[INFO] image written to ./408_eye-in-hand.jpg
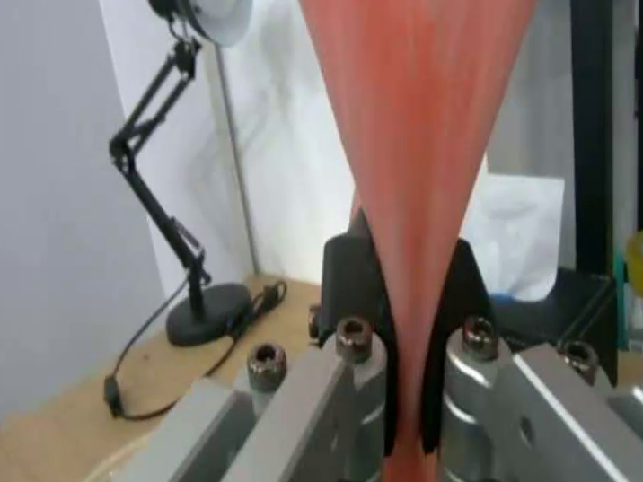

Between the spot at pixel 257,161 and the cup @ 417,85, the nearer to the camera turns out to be the cup @ 417,85.
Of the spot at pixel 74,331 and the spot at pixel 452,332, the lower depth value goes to the spot at pixel 452,332.
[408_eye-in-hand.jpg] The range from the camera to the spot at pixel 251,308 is 741 mm.
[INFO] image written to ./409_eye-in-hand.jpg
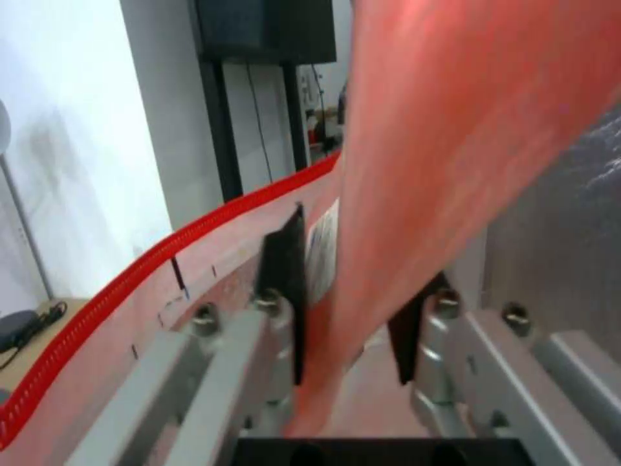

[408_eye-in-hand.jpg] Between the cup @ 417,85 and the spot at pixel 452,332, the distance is 46 mm.
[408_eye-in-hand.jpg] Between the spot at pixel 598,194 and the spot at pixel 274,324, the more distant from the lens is the spot at pixel 274,324.
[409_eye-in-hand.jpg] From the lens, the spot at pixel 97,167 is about 781 mm away.
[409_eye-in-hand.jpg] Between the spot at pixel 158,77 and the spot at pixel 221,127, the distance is 161 mm.
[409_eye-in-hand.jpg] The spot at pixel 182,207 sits 786 mm from the camera.
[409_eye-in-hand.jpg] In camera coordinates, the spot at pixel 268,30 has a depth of 769 mm.
